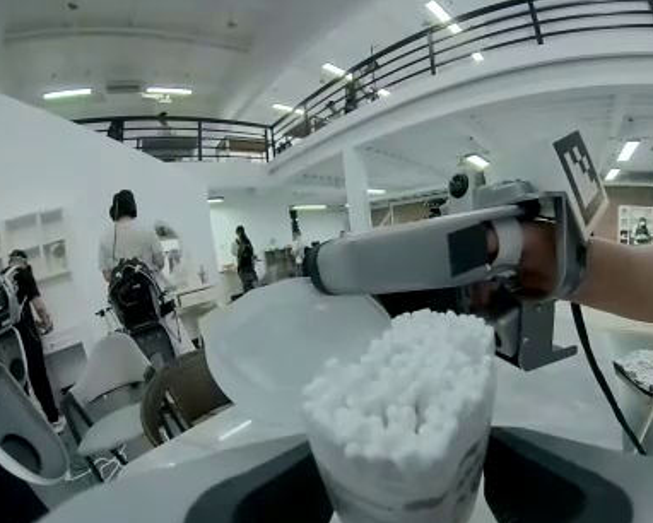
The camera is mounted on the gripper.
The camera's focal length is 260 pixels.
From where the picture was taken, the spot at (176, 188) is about 325.8 centimetres away.
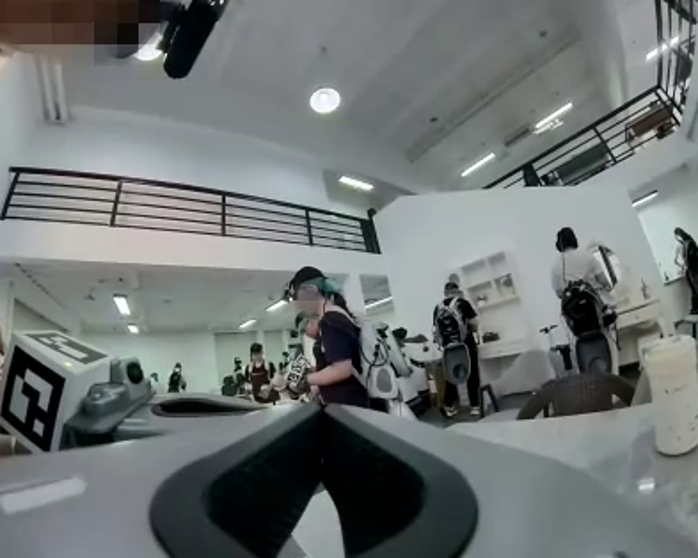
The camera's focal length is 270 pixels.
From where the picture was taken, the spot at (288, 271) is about 394.5 centimetres away.
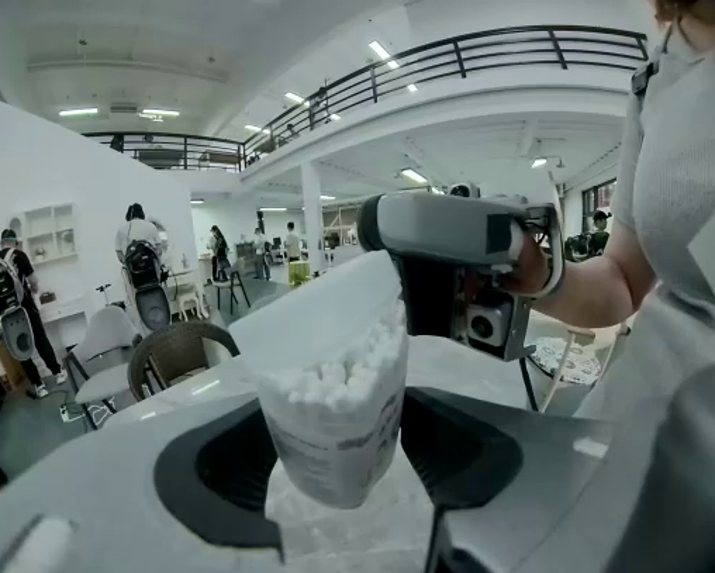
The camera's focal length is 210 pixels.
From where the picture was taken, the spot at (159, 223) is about 220.9 centimetres away.
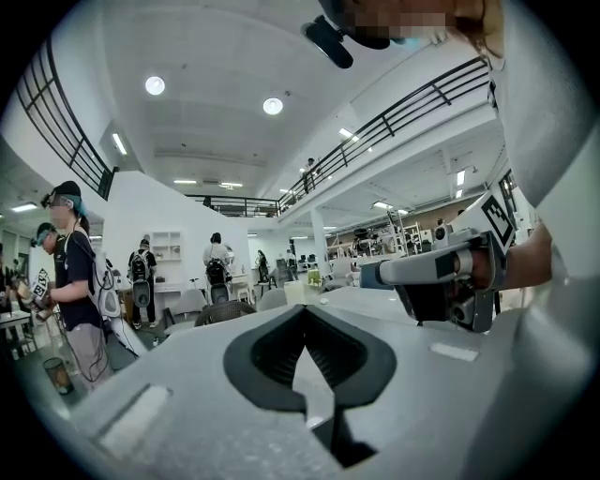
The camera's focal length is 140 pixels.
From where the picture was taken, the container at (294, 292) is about 60.0 centimetres away.
